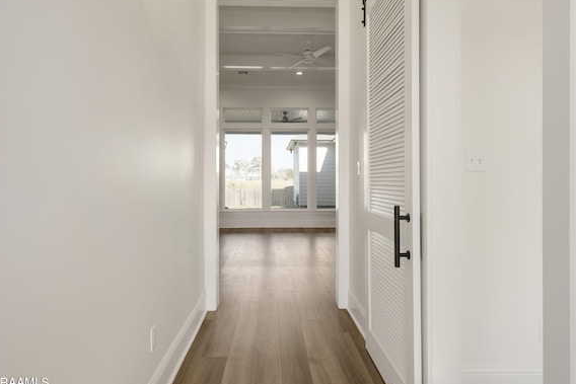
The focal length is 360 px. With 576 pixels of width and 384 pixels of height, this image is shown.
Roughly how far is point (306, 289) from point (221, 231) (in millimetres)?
5126

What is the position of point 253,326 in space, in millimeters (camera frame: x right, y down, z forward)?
(-281, 1080, 2931)

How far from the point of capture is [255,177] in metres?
9.32

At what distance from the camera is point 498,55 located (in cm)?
192

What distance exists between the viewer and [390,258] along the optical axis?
6.77 ft

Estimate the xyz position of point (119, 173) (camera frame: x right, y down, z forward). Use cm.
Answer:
(-66, -7, 140)

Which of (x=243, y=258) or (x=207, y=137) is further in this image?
(x=243, y=258)

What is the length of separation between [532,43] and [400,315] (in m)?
1.61

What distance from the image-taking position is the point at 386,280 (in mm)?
2144

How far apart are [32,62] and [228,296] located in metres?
3.17

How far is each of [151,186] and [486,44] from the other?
74.4 inches

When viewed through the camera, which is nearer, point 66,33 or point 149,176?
point 66,33

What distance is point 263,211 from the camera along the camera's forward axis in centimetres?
924

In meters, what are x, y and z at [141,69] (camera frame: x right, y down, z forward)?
(-0.67, -0.56, 1.66)

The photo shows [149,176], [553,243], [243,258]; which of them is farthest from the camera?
[243,258]

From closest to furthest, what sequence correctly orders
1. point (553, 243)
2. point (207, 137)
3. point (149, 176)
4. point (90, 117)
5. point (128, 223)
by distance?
point (553, 243) → point (90, 117) → point (128, 223) → point (149, 176) → point (207, 137)

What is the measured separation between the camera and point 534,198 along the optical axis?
197cm

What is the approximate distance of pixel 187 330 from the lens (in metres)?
2.52

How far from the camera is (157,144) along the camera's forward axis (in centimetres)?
192

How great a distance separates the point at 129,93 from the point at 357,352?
7.07 feet

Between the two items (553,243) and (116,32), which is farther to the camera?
(116,32)

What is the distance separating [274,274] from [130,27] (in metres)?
3.61

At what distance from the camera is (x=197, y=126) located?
2992 millimetres
